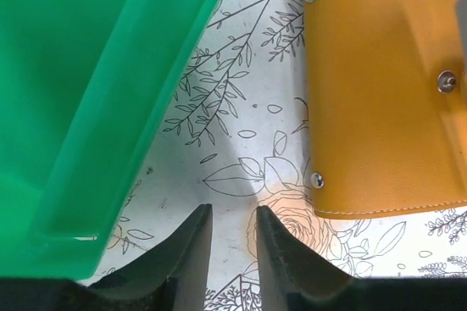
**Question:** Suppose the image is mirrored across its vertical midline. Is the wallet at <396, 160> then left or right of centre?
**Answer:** left

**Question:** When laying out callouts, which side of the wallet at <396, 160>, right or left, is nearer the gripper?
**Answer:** left

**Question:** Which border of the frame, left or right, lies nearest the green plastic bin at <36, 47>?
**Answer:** left

